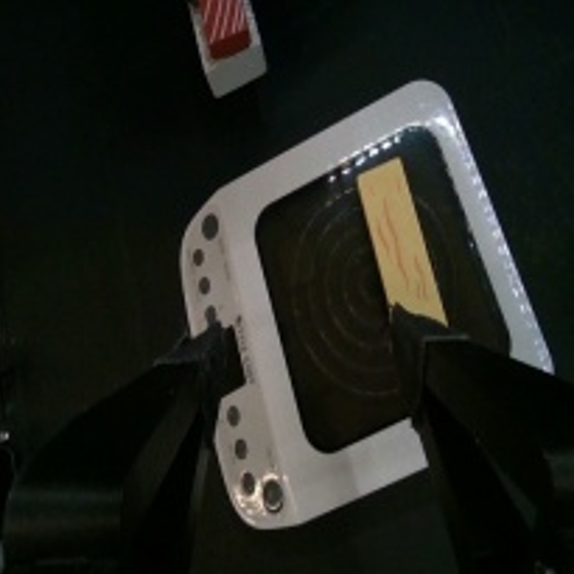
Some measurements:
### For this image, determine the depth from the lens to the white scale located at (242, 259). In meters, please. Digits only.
0.26

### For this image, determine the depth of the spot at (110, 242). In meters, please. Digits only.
0.29

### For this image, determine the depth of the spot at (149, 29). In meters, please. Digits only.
0.32

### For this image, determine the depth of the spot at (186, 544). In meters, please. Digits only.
0.11

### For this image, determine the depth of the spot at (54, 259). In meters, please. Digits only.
0.30

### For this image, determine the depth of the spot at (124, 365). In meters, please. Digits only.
0.28

